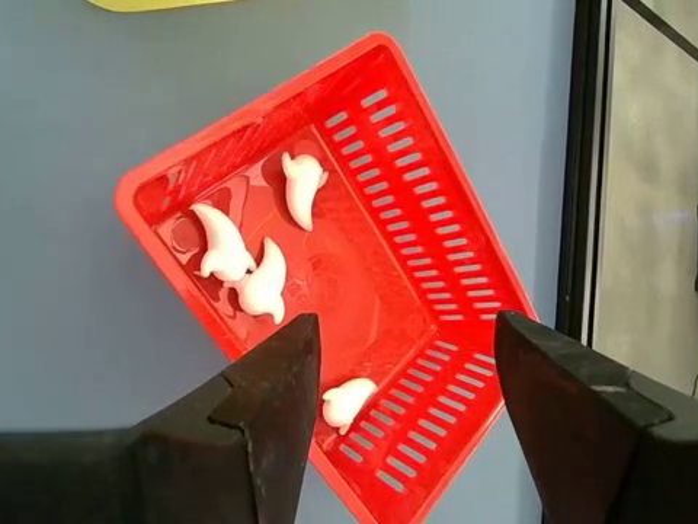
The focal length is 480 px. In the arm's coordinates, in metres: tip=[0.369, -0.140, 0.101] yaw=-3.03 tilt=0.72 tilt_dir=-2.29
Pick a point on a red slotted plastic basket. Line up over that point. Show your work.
Red slotted plastic basket: at (400, 274)
Going straight down, the gripper lands at: (250, 329)
Error right in the image ~ 0.077 m
Error up in the image ~ 0.027 m
Image right, in the arm's axes = (cos(yaw), sin(yaw)) = (cos(-3.03), sin(-3.03)) = (-0.994, -0.111)
Image up, in the arm's axes = (-sin(yaw), cos(yaw)) = (0.111, -0.994)
Move = error right * image right + error up * image up = 0.077 * (-0.994, -0.111) + 0.027 * (0.111, -0.994) = (-0.074, -0.035) m
Goal = tip + move = (0.369, -0.140) + (-0.074, -0.035) = (0.295, -0.175) m
Length of the move = sqrt((-0.074)**2 + (-0.035)**2) = 0.082 m
Lined up before the move (within 0.02 m)? 0.082 >= 0.02, so no
